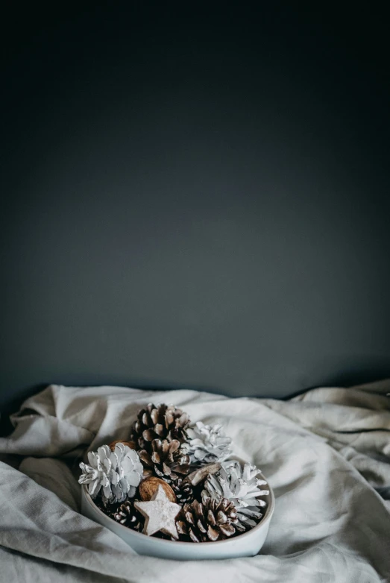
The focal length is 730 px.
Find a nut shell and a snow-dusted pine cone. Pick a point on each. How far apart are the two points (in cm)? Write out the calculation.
Nut shell: at (153, 487), depth ~ 70.8 cm
Snow-dusted pine cone: at (238, 491), depth ~ 71.7 cm
Gap across the image ~ 8.4 cm
Depth gap = 71.7 - 70.8 = 0.9 cm
Distance = sqrt(gap across the image**2 + depth gap**2) = sqrt(8.4**2 + 0.9**2) = 8.4 cm
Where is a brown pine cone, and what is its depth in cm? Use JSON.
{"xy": [206, 520], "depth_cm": 68.1}
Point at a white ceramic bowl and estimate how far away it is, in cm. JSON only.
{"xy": [180, 547], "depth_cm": 66.4}
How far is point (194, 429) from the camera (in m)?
0.798
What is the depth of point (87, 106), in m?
0.873
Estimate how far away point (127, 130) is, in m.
0.881
